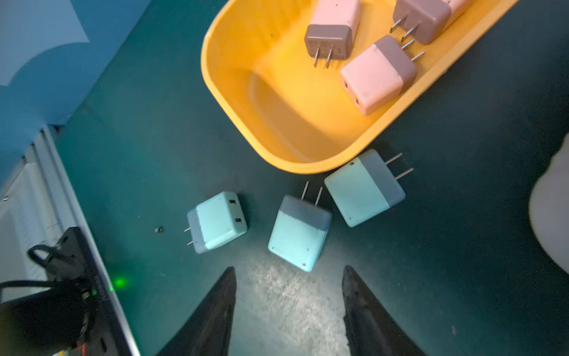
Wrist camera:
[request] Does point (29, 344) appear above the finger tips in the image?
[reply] No.
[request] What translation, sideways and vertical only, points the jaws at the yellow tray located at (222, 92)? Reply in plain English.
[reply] 55 millimeters left and 68 millimeters up to line up with the yellow tray located at (222, 92).
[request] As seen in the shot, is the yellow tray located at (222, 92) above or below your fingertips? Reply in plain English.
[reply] In the shot, the yellow tray located at (222, 92) is above the fingertips.
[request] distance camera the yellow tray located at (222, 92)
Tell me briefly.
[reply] Estimated at 159 millimeters.
